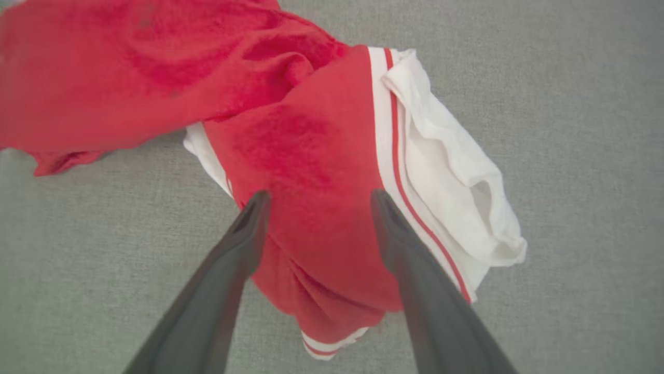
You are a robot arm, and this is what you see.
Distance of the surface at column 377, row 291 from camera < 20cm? Yes.
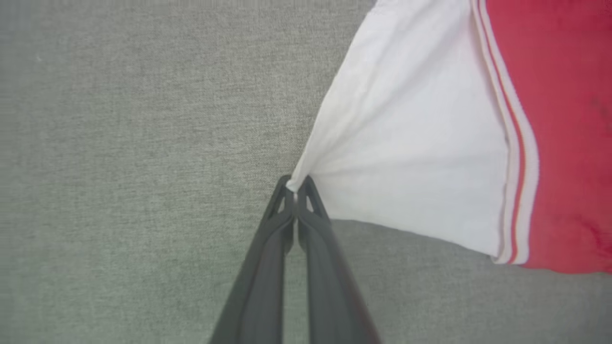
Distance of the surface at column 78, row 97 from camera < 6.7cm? No.
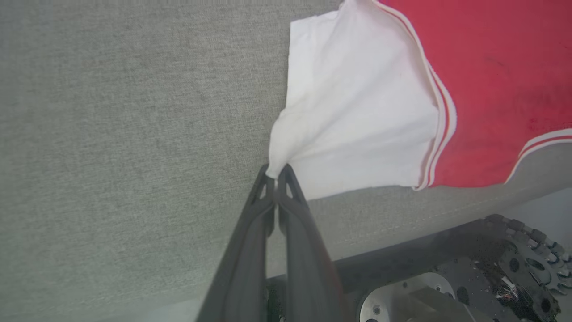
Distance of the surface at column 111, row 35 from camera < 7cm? No.
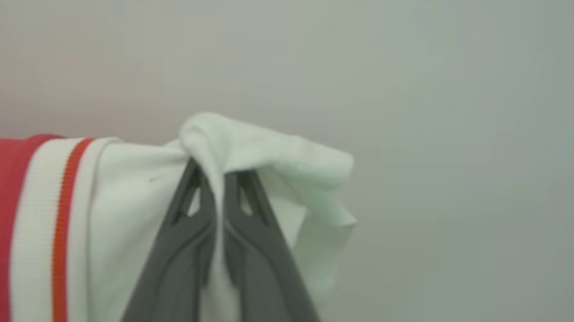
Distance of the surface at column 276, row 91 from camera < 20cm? No.
